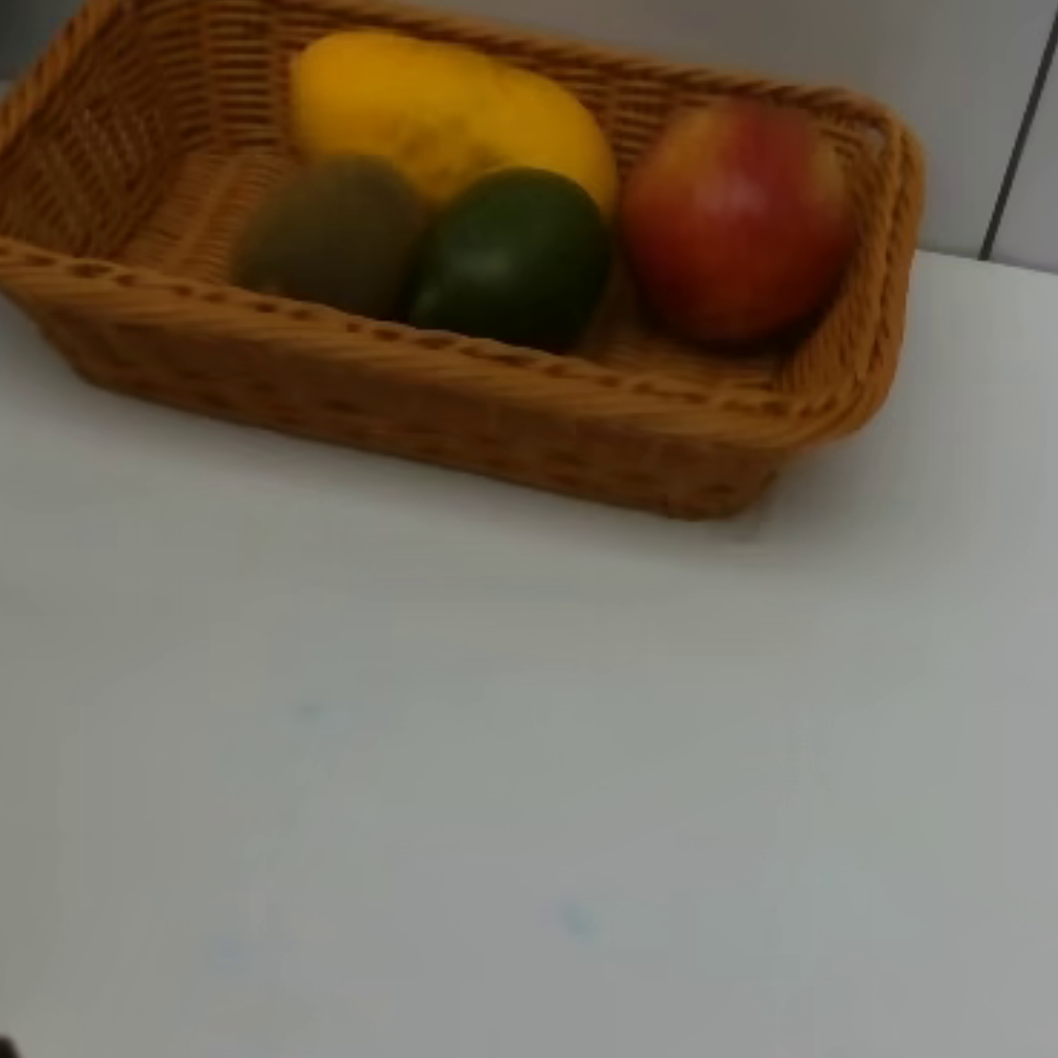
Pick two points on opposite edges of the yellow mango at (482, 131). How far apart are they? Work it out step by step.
Real size ~ 11.5 cm
Opposite edges: (293, 94), (611, 157)
Size in the image = sqrt((611 - 293)**2 + (157 - 94)**2) = 324 px
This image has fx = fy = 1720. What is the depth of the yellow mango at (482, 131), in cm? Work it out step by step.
Depth = focal length * real size / size in the image = 1720 * 11.5 / 324 = 61.0 cm
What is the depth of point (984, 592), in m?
0.555
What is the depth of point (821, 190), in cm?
57.2
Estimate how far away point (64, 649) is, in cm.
49.9
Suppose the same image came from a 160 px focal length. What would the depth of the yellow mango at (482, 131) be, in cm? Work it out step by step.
Depth = focal length * real size / size in the image = 160 * 11.5 / 324 = 5.7 cm
